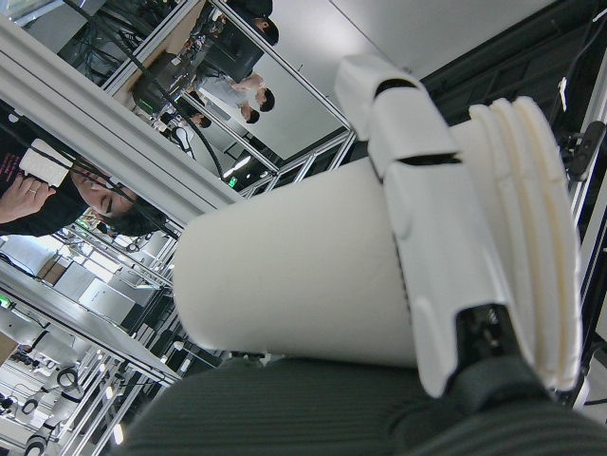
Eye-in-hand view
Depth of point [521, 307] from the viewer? Somewhere near 89 millimetres.
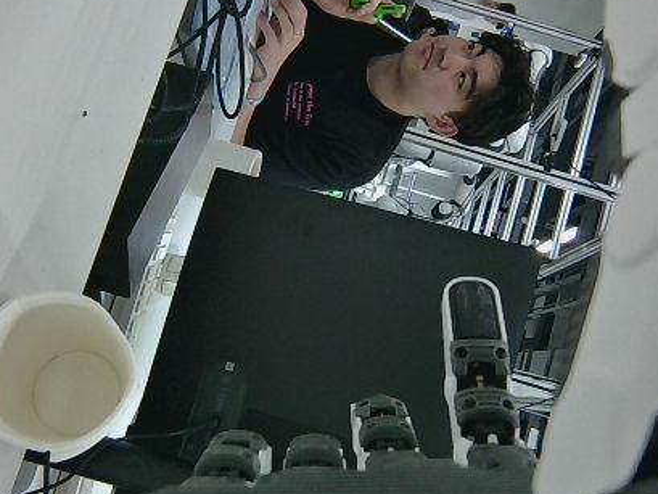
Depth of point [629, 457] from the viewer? Somewhere near 74 millimetres.
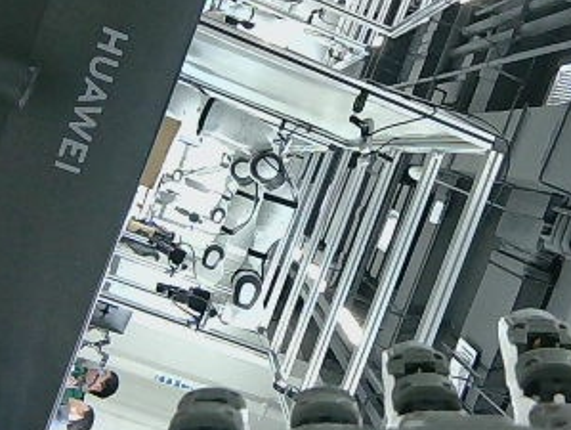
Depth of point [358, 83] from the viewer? Somewhere near 2138 millimetres.
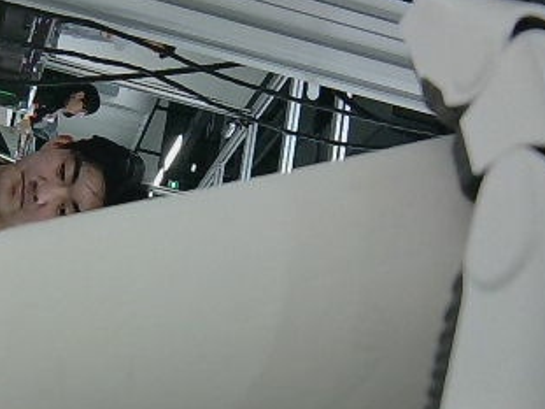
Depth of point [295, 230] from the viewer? Somewhere near 110 millimetres.
